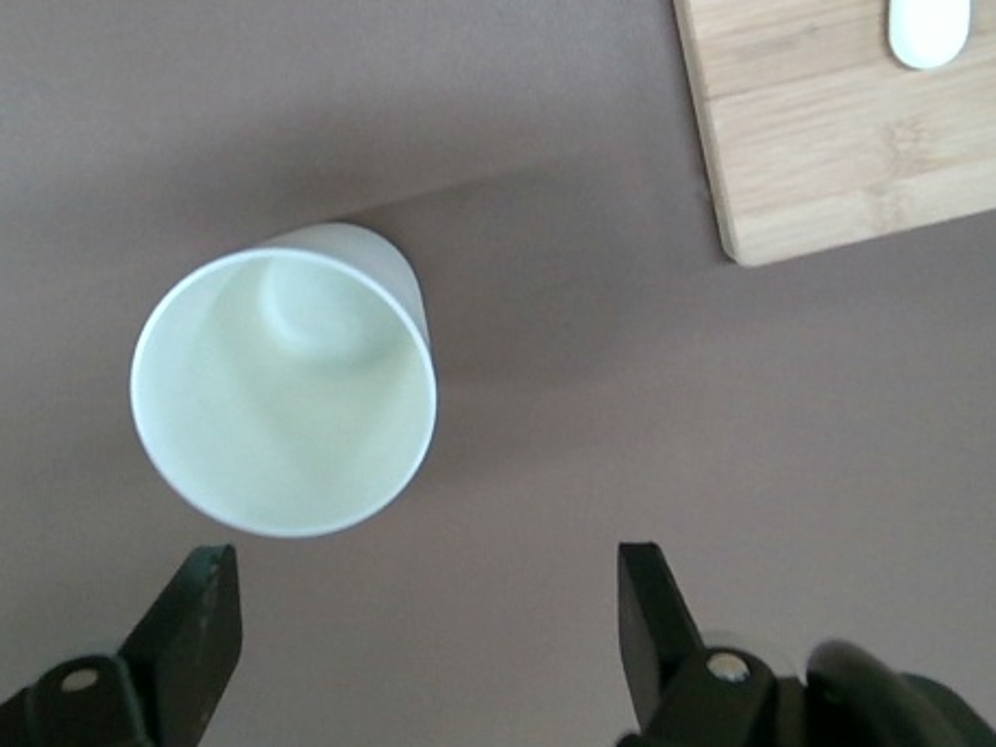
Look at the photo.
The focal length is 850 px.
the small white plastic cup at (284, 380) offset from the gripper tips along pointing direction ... 11.2 cm
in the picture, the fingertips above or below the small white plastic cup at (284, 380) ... below
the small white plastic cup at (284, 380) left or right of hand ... left
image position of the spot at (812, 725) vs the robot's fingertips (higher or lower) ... lower
